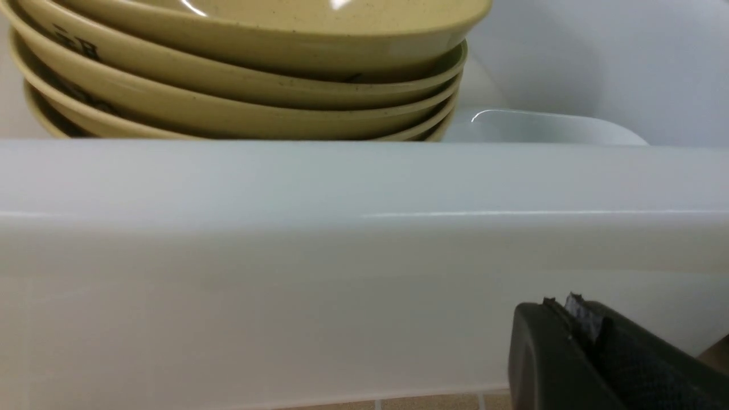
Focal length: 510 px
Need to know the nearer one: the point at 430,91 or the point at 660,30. point at 430,91
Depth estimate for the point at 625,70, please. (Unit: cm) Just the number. 33.7
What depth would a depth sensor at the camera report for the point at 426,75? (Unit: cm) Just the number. 21.7
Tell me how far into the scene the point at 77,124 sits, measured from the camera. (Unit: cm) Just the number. 20.2
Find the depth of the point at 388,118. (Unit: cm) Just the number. 20.2
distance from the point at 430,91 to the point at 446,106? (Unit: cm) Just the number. 2.0
